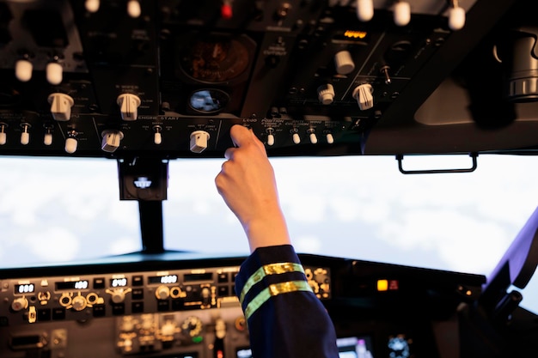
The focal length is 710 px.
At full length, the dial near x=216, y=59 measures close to 9.7 centimeters.
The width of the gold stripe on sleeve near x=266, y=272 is 1.2 centimeters.
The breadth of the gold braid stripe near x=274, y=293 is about 1.4 centimeters.
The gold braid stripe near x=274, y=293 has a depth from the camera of 89.1 centimeters.
